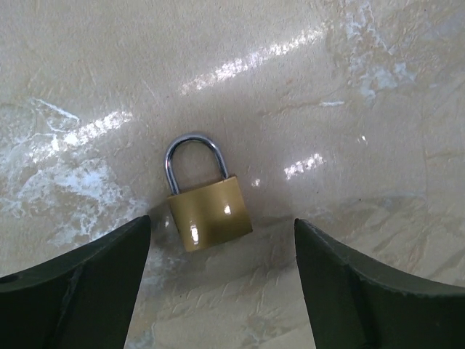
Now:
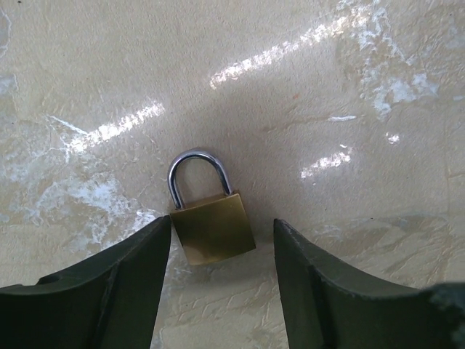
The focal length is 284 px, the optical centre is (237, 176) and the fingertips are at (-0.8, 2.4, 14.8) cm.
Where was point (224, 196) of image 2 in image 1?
[220, 180]
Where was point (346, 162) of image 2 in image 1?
[336, 145]
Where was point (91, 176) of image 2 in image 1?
[81, 163]
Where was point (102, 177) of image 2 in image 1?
[93, 163]
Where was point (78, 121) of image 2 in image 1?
[68, 104]
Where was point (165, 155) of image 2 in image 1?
[160, 140]
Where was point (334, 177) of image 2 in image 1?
[325, 160]
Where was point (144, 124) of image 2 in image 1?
[138, 108]
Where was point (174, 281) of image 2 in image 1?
[168, 272]
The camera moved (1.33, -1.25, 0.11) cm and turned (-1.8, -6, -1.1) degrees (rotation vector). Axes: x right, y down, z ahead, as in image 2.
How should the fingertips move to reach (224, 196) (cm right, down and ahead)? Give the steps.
Match in image 1: (220, 180)
Lens distortion: small
Without the rotation = (220, 180) rotated by (1.8, 6, 1.1) degrees = (250, 171)
Parallax in x = 250 - 224 = 26 px
Pixels from centre = 250 - 237 = 13 px
Depth = (focal length * move right - pixels from centre * move ahead) / parallax = (284 * 1.33 - 13 * 0.11) / 26 = (377.72 - 1.43) / 26 = 376.29 / 26 = 14.5 cm
Right of the camera = (x - centre x) * depth / focal length = (224 - 237) * 14.5 / 284 = -0.7 cm
Down from the camera = (y - centre y) * depth / focal length = (196 - 176) * 14.5 / 284 = 1.0 cm
Offset = (right, down, depth) - fingertips = (-0.7, 1.0, 14.5) - (-0.8, 2.4, 14.8) = (0.1, -1.4, -0.3) cm
Between the fingers? maybe
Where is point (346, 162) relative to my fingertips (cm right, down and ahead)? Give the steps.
Match in image 1: (336, 145)
Lens distortion: small
Without the rotation = (336, 145) rotated by (1.8, 6, 1.1) degrees = (372, 137)
Parallax in x = 372 - 346 = 26 px
Pixels from centre = 372 - 237 = 135 px
Depth = (focal length * move right - pixels from centre * move ahead) / parallax = (284 * 1.33 - 135 * 0.11) / 26 = (377.72 - 14.85) / 26 = 362.87 / 26 = 14.0 cm
Right of the camera = (x - centre x) * depth / focal length = (346 - 237) * 14.0 / 284 = 5.4 cm
Down from the camera = (y - centre y) * depth / focal length = (162 - 176) * 14.0 / 284 = -0.7 cm
Offset = (right, down, depth) - fingertips = (5.4, -0.7, 14.0) - (-0.8, 2.4, 14.8) = (6.2, -3.1, -0.8) cm
Between the fingers? no
